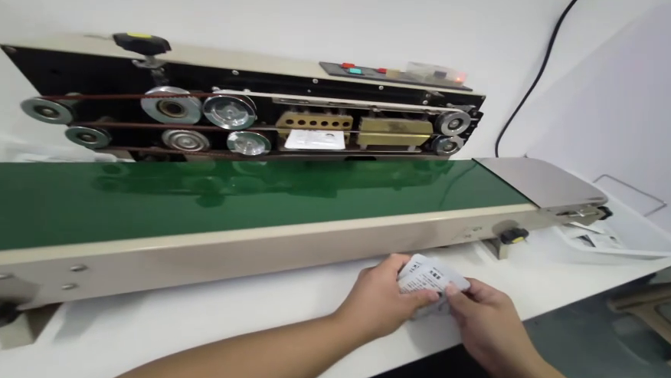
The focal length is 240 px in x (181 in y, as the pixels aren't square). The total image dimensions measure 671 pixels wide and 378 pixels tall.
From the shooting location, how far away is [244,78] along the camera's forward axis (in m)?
0.341

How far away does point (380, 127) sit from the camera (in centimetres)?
32.7

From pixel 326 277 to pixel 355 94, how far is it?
0.327 metres

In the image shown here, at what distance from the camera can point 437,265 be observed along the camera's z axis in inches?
10.94

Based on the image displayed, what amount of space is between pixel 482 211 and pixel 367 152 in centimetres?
19.7

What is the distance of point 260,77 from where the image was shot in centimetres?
34.0

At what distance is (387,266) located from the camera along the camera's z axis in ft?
0.884

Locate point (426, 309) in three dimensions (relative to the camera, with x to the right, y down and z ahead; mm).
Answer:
(111, 192, 281)

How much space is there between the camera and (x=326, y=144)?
0.925ft

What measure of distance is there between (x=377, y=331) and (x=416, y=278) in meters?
0.083

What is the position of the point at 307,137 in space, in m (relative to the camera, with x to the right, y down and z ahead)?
(-0.031, -0.078, 0.291)

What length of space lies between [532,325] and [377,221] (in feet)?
4.226

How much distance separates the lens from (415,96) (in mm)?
343

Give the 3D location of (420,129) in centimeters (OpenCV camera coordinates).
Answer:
(12.4, -11.5, 33.9)

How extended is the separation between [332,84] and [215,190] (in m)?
0.257

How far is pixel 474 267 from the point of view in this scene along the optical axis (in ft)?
1.195

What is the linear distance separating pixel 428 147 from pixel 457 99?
10.5cm

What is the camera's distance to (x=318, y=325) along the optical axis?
0.771 feet
